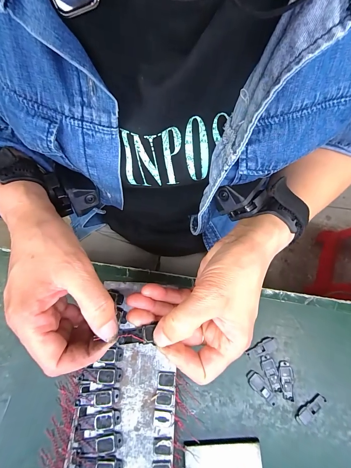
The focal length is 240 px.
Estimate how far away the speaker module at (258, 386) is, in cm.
27.5
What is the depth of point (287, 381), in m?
0.275
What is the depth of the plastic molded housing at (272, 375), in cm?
27.8
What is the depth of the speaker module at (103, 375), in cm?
22.7
